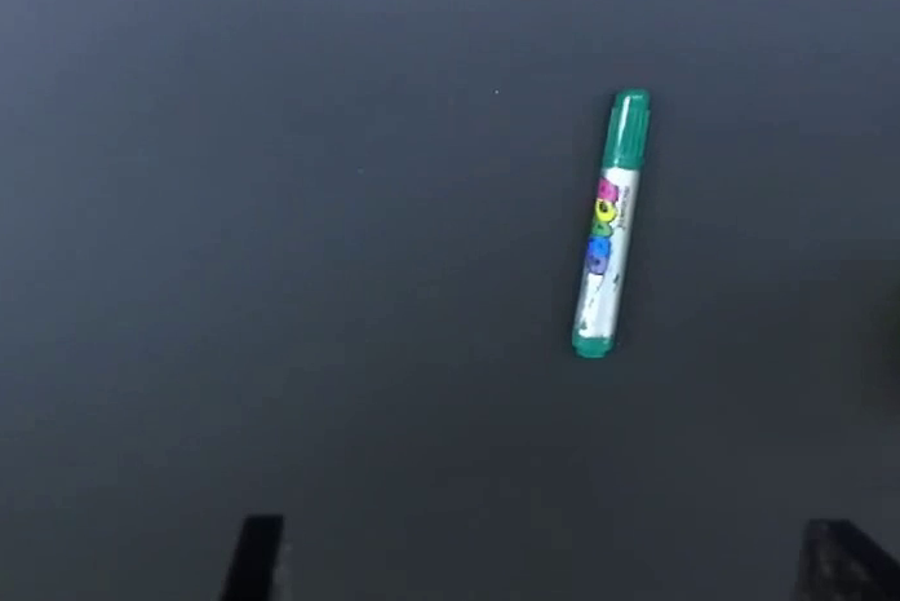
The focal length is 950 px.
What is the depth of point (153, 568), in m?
0.547
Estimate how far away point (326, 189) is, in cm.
45.2
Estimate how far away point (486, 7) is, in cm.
41.2
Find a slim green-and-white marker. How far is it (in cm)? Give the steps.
Location: (611, 224)
Edge pixels: (589, 359), (632, 89)
Size in pixels = √((632 - 589)² + (359 - 89)²) = 273 px
True size ≈ 11.9 cm
Distance from the camera = focal length · true size / size in pixels = 950 · 11.9 / 273 = 41.4 cm
